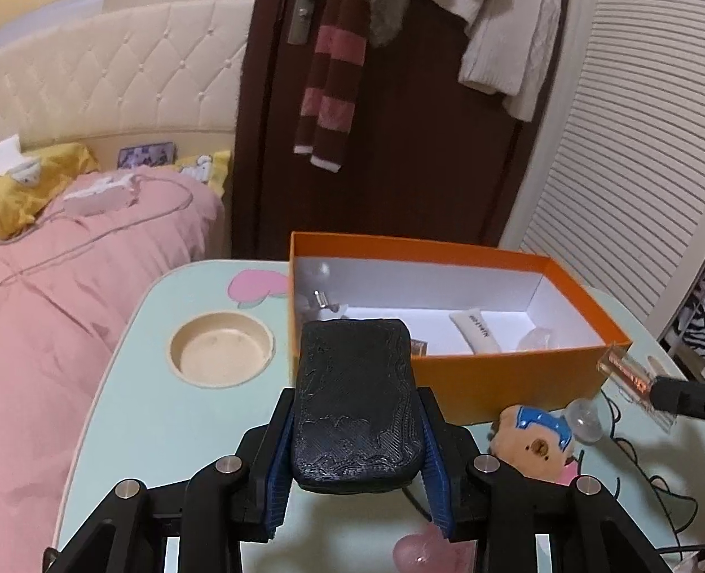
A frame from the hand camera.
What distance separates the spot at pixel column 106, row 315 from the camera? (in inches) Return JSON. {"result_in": 12.5}
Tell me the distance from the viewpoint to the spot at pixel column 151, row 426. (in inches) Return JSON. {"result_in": 6.5}
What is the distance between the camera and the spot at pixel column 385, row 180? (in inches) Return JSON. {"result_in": 33.6}
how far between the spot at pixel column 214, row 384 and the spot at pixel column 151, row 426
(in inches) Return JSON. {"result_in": 2.0}
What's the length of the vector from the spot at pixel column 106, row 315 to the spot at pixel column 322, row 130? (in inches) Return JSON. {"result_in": 21.2}
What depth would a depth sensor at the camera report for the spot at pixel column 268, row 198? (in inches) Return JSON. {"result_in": 32.7}
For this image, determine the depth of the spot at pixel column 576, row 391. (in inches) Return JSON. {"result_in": 8.2}
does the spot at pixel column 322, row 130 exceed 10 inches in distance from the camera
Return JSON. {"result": true}
